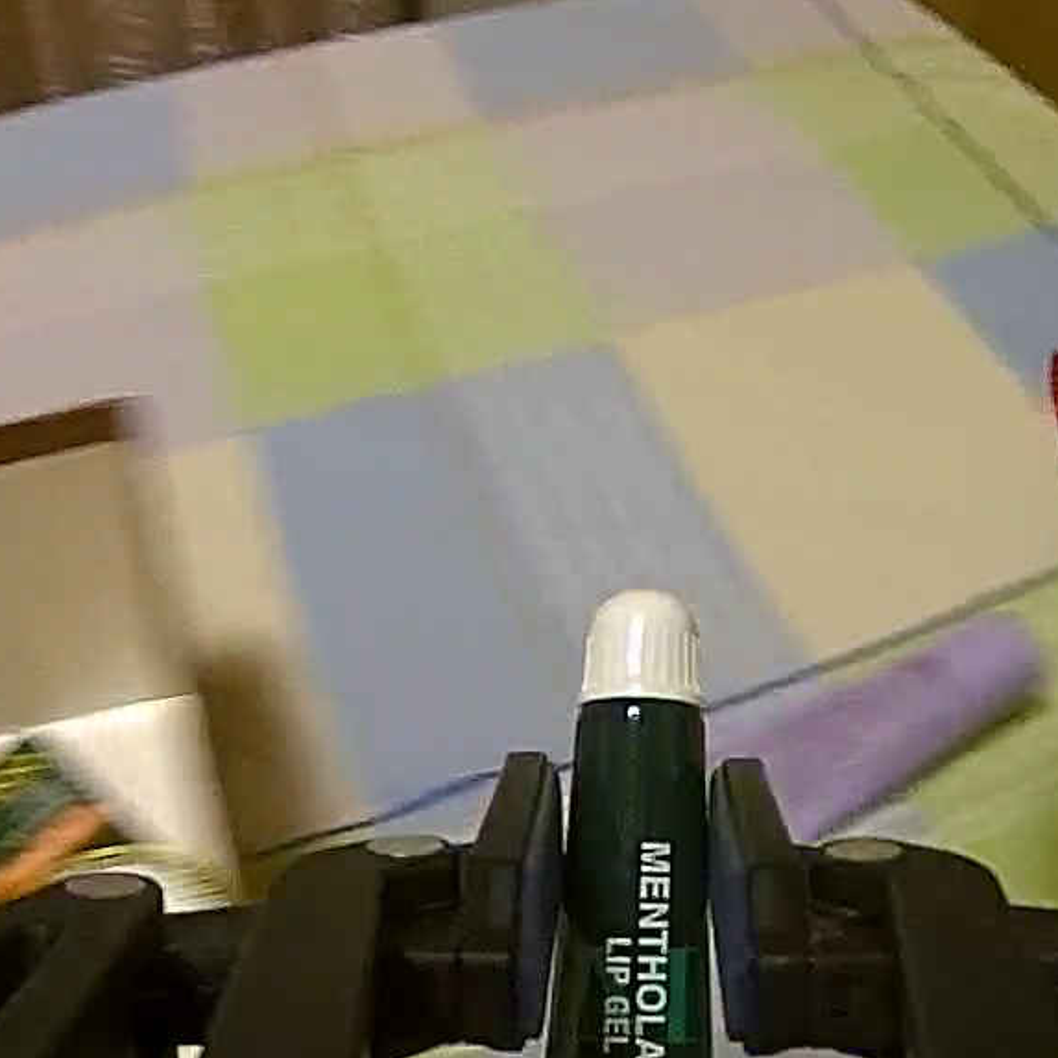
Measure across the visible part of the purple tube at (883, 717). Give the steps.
Physical size ≈ 3.6 cm
Edges: (867, 671), (909, 787)
Size in pixels = √((909 - 867)² + (787 - 671)²) = 123 px
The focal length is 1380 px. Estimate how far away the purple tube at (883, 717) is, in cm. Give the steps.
Depth = focal length · physical size / size in pixels = 1380 · 3.6 / 123 = 40.4 cm
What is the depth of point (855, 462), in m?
0.490
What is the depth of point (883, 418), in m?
0.507
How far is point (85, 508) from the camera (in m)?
0.338
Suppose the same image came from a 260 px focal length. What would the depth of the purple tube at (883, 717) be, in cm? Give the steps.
Depth = focal length · physical size / size in pixels = 260 · 3.6 / 123 = 7.6 cm
